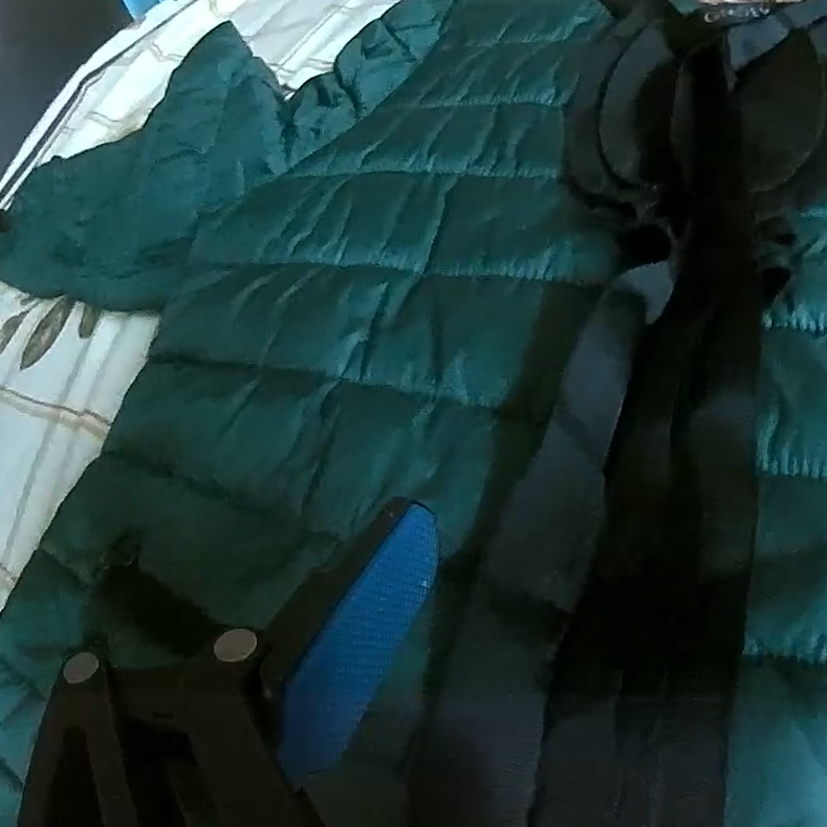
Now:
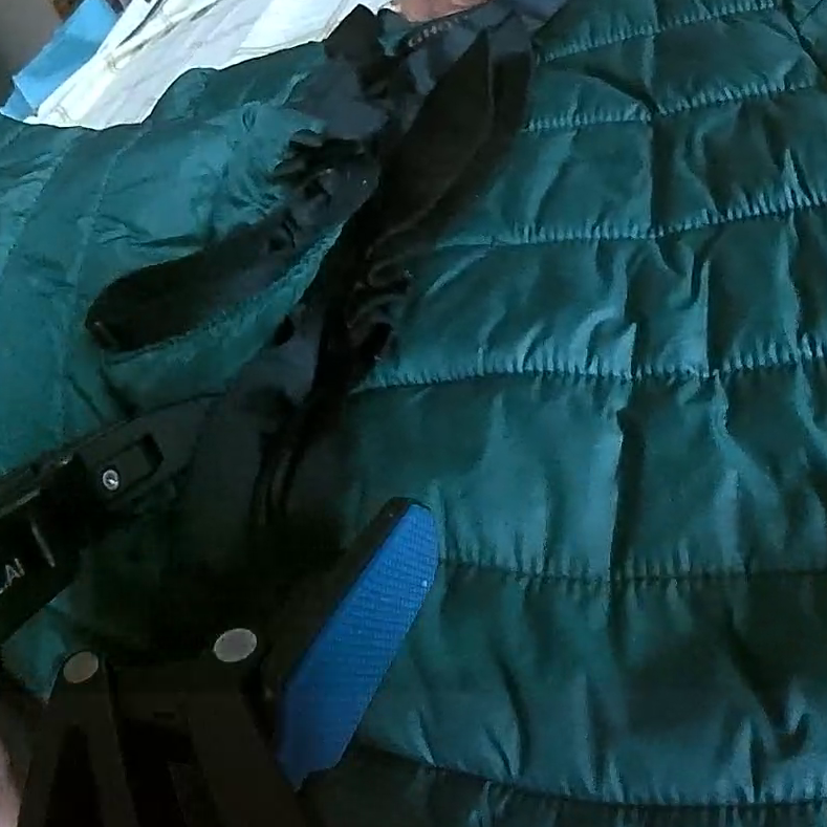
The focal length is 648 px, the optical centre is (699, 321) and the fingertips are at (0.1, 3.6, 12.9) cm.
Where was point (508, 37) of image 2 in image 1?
[822, 40]
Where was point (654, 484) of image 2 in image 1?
out of view
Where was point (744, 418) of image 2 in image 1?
out of view
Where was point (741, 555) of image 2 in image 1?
out of view
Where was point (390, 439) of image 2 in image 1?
[807, 370]
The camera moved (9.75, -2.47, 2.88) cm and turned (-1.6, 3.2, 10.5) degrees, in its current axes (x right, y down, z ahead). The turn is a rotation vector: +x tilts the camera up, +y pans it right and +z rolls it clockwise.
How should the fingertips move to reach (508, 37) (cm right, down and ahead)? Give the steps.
Same point in image 1: (822, 40)
Lens distortion: too large to triangulate
Depth by eye ≈ 24.6 cm
Right of the camera ≈ -8.1 cm
Down from the camera ≈ -12.0 cm
Offset = (right, down, depth) − fingertips = (-8.1, -12.0, 24.6) − (0.1, 3.6, 12.9) = (-8.2, -15.6, 11.7) cm
Is that point where the fingertips would close? no
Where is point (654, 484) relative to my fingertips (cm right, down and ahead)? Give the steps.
Same point in image 1: out of view, so can't triangulate
Depth by eye ≈ 13.6 cm
Right of the camera = (x − centre x) × depth / focal length = (654 − 699) × 13.6 / 648 = -0.9 cm
Down from the camera = (y − centre y) × depth / focal length = (484 − 321) × 13.6 / 648 = 3.4 cm
Offset = (right, down, depth) − fingertips = (-0.9, 3.4, 13.6) − (0.1, 3.6, 12.9) = (-1.0, -0.2, 0.7) cm
Is that point where the fingertips would close? maybe
